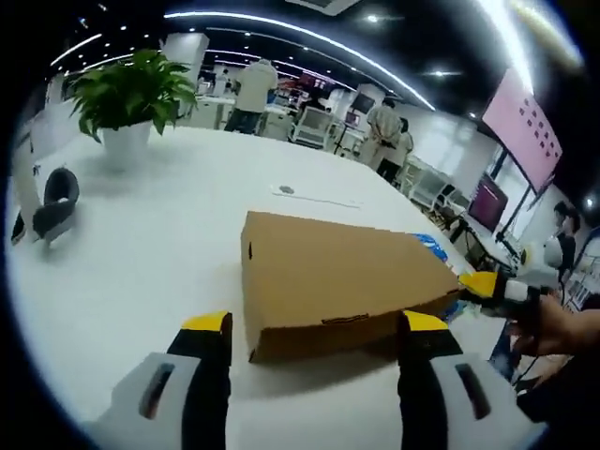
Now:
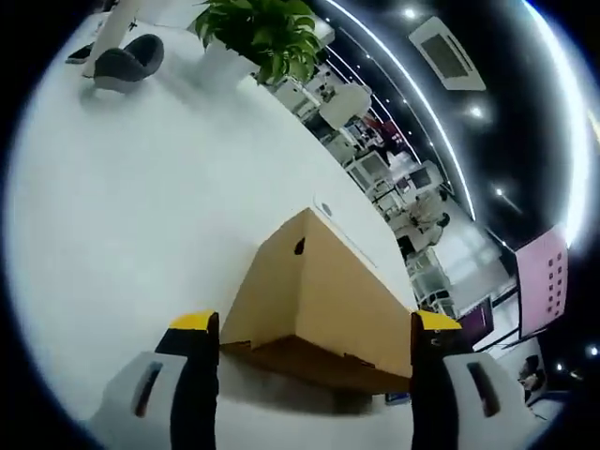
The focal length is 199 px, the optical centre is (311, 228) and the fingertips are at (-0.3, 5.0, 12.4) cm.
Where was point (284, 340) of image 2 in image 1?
[265, 335]
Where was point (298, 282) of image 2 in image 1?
[258, 281]
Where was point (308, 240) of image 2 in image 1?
[254, 241]
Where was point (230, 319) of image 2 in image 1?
[245, 333]
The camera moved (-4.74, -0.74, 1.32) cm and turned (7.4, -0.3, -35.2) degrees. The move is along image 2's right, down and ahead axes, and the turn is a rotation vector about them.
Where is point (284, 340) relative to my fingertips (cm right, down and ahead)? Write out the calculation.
Same point in image 1: (265, 335)
Lens distortion: too large to triangulate
Depth by eye ≈ 10.2 cm
Right of the camera ≈ -1.6 cm
Down from the camera ≈ 6.5 cm
From the fingertips = (right, down, depth) − fingertips = (-1.6, 6.5, 10.2) − (-0.3, 5.0, 12.4) = (-1.3, 1.5, -2.2) cm
Between the fingers? maybe
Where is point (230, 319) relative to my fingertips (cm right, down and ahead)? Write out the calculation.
Same point in image 1: (245, 333)
Lens distortion: too large to triangulate
Depth by eye ≈ 15.9 cm
Right of the camera ≈ -7.5 cm
Down from the camera ≈ 8.4 cm
From the fingertips = (right, down, depth) − fingertips = (-7.5, 8.4, 15.9) − (-0.3, 5.0, 12.4) = (-7.2, 3.4, 3.5) cm
Between the fingers? no
